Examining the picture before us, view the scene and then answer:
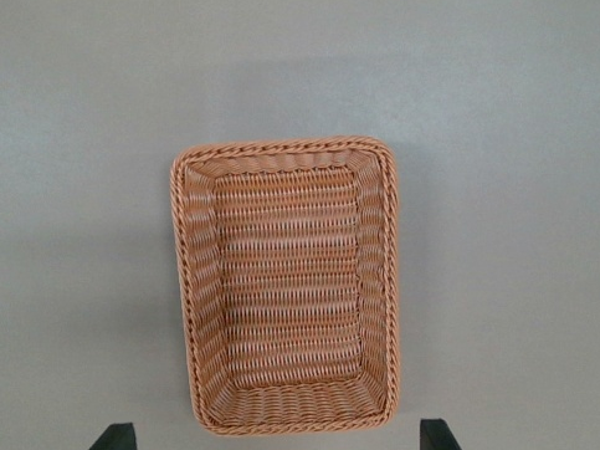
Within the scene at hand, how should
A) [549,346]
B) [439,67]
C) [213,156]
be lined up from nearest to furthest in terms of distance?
[213,156] < [439,67] < [549,346]

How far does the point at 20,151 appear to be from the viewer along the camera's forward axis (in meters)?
0.580

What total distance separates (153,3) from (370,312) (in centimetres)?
43.6

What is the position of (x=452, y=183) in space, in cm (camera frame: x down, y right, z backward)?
(-5.0, 18.4, -57.7)

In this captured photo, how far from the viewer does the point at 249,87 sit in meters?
0.567

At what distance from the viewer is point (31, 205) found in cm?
58.8

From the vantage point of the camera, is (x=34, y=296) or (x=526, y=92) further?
(x=34, y=296)

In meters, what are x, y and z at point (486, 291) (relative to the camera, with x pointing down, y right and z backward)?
(0.083, 0.234, -0.592)

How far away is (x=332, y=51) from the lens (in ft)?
1.841

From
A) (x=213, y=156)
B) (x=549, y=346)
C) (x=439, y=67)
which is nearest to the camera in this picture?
(x=213, y=156)

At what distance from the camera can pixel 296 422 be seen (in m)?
0.568

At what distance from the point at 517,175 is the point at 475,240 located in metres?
0.091

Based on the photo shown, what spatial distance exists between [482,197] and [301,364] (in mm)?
308

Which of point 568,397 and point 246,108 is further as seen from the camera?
point 568,397

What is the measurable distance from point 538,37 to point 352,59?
0.215 meters

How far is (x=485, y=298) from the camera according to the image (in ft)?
1.946

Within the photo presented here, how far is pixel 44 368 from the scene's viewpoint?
0.611m

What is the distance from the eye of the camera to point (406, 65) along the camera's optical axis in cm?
56.1

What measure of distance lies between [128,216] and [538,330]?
0.532 meters

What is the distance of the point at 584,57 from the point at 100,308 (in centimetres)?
65.4

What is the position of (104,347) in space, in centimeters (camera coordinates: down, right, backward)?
(15.6, -24.8, -60.7)

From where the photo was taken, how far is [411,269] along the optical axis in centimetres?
59.1
